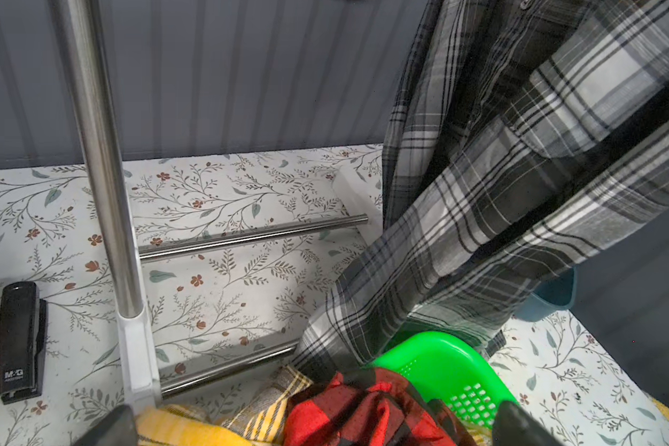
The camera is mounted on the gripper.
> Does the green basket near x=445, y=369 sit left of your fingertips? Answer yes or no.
No.
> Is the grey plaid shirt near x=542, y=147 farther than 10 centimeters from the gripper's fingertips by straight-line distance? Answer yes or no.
Yes.
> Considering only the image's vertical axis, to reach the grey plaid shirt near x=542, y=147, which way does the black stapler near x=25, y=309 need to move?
up
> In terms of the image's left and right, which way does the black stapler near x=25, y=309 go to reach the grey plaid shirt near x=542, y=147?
right
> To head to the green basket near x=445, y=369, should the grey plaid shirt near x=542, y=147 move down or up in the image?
down
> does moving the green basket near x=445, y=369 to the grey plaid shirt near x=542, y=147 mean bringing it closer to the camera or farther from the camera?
closer
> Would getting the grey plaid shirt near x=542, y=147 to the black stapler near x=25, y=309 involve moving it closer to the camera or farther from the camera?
farther
